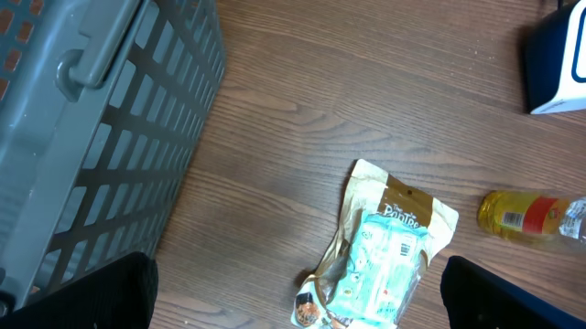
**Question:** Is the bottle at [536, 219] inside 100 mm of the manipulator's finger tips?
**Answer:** No

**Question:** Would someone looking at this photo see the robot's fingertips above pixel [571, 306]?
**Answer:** Yes

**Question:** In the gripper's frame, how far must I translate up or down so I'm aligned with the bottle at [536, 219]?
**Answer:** 117 mm down

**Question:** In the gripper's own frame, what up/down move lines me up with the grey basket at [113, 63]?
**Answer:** 54 mm up

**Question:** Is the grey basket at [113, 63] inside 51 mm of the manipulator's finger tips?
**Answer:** No

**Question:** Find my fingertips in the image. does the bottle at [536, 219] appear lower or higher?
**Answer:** Higher

